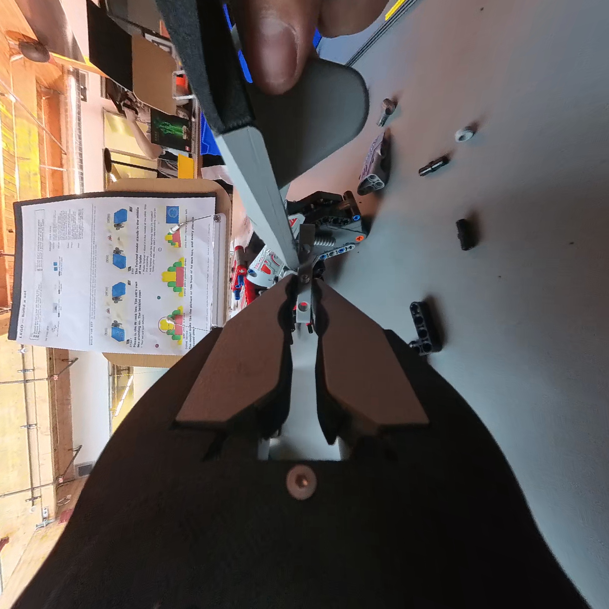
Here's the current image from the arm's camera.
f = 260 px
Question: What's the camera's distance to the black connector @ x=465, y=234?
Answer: ~0.130 meters

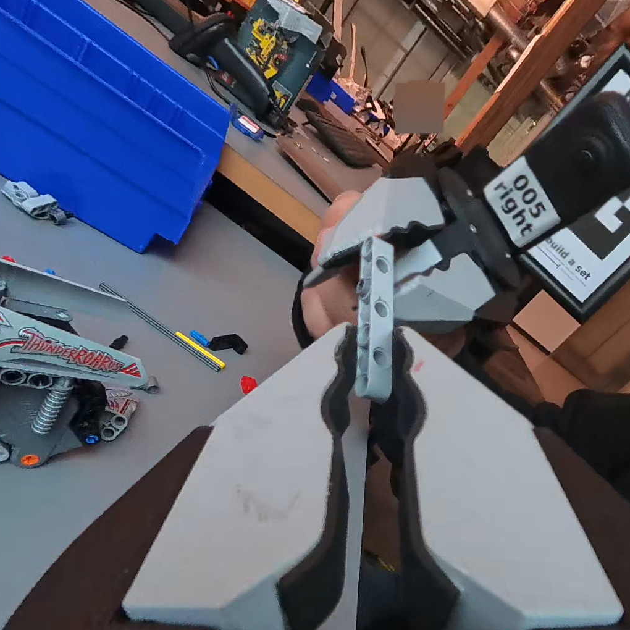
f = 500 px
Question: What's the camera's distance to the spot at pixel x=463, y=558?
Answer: ~0.064 meters

